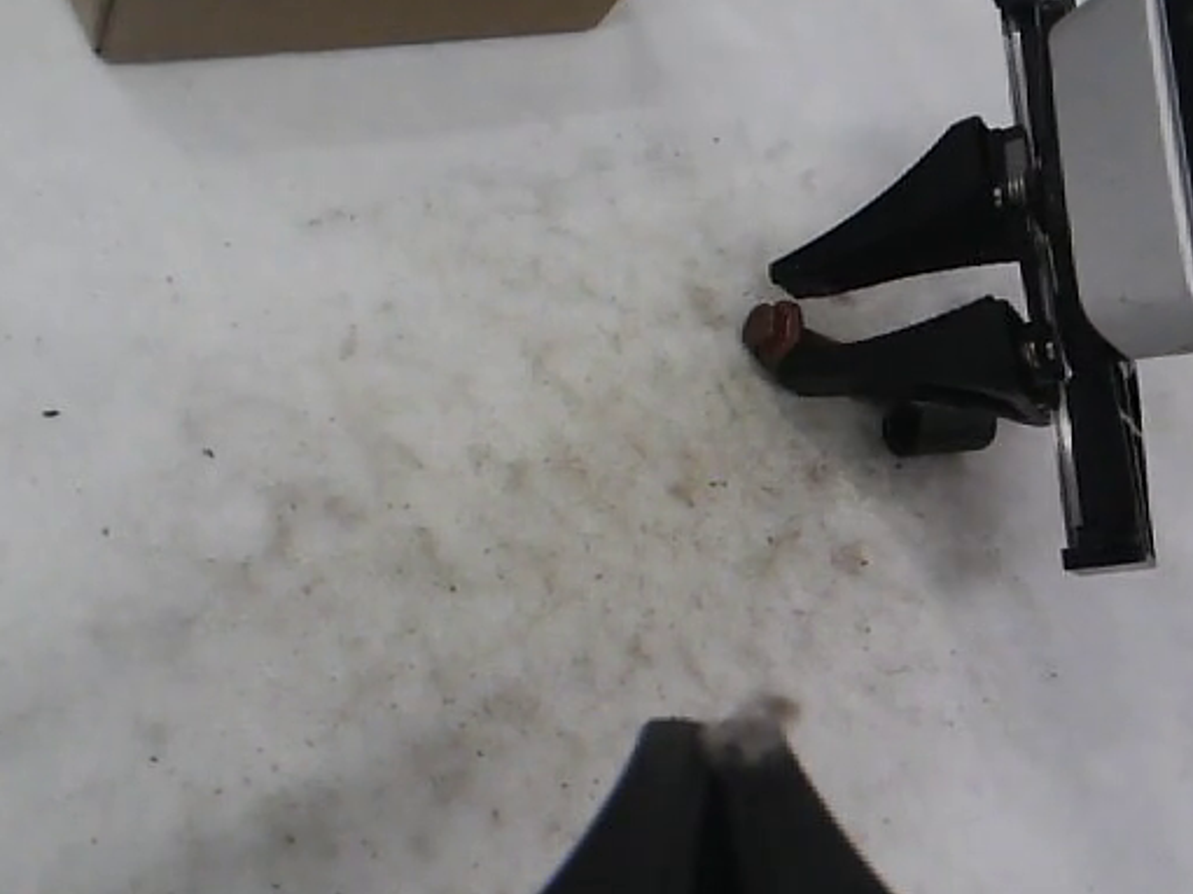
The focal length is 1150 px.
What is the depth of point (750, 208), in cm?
36.6
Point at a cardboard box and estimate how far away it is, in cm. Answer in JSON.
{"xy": [143, 15], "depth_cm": 25.9}
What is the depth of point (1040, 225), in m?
0.30
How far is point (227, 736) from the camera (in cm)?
22.5
